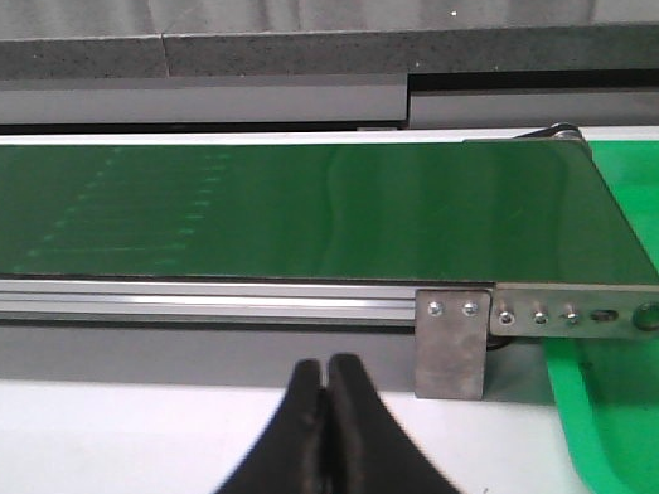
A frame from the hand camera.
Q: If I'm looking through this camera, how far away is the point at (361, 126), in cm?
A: approximately 61.2 centimetres
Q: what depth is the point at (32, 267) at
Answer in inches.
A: approximately 12.4 inches
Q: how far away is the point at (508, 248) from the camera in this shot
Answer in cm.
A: approximately 30.2 centimetres
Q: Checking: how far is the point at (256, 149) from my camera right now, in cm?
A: approximately 41.4 centimetres
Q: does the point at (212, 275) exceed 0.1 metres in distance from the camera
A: yes
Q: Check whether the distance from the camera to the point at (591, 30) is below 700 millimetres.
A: yes
